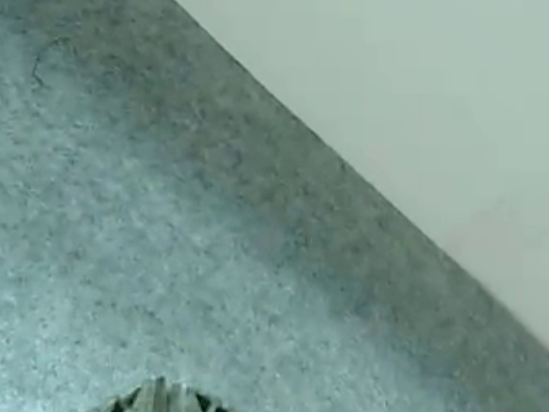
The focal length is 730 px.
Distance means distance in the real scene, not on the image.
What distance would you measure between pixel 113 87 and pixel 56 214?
0.090 metres

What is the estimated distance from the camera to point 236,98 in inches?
18.27

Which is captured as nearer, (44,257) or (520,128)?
(44,257)

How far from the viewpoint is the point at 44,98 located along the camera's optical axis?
0.379 metres

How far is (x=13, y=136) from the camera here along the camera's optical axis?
36.0 cm

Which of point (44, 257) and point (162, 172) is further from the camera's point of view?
point (162, 172)

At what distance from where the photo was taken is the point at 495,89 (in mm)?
443

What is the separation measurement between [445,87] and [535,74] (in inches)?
1.94

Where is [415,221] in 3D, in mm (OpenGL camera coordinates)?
(99, -11, -523)

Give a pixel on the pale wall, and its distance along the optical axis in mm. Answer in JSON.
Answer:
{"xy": [424, 54], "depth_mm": 441}

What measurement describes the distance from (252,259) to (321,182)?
0.287 ft

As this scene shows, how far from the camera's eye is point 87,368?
0.333 metres

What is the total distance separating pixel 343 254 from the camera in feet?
1.537

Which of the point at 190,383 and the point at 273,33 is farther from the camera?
the point at 273,33

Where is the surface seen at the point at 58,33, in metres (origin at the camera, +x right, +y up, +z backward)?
(-0.118, 0.094, -0.402)

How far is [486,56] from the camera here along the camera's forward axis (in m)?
0.431

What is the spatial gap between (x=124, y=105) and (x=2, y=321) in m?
0.146

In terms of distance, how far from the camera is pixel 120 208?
37.9 cm
